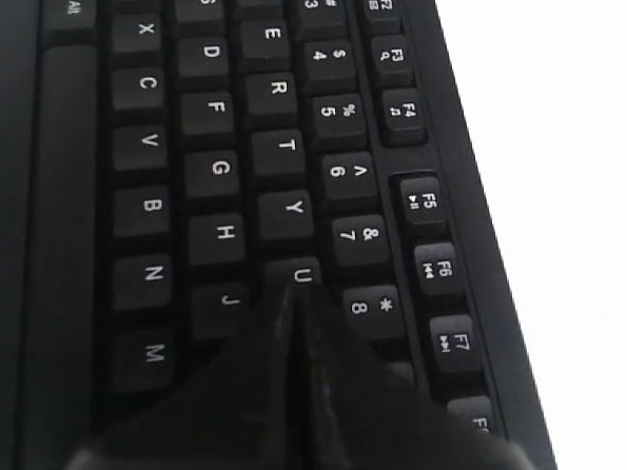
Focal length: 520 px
How deep is the space bar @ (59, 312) relative to the fingertips, in the gripper's pointing direction?
Answer: Around 0.4 inches to go.
Which way should you move, and how far in each direction, so you point directly at the space bar?
Answer: 2.3 inches left and 0.2 inches up in the end effector's frame.
